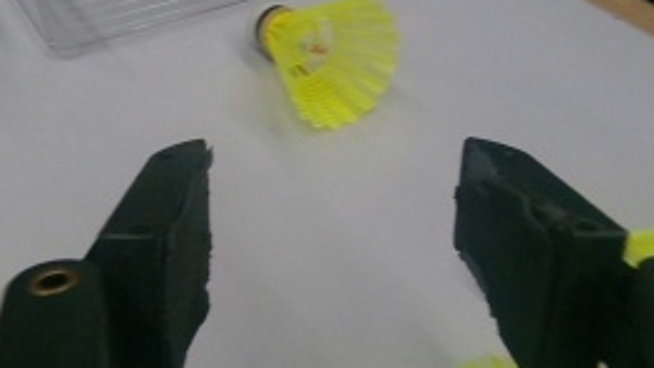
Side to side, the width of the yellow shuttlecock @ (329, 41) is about 58 mm.
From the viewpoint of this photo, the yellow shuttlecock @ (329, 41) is 261 mm away.
